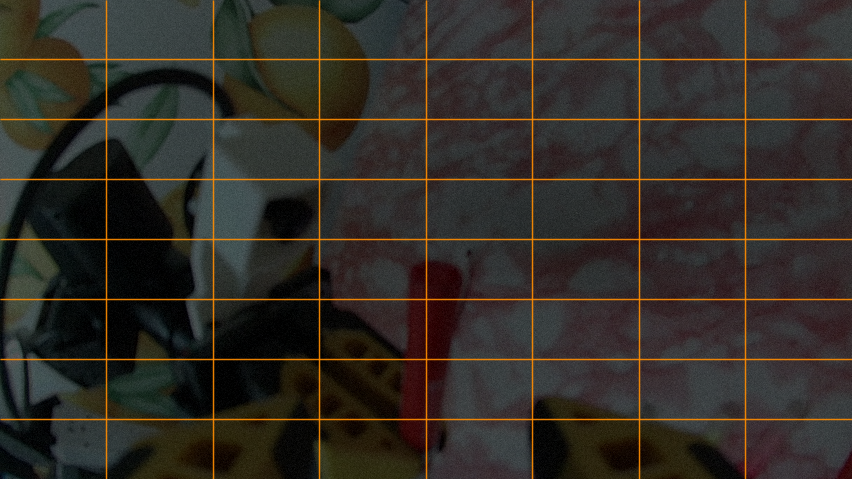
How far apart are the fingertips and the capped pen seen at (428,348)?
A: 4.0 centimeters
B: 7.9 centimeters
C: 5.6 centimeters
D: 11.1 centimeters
A: 4.0 centimeters
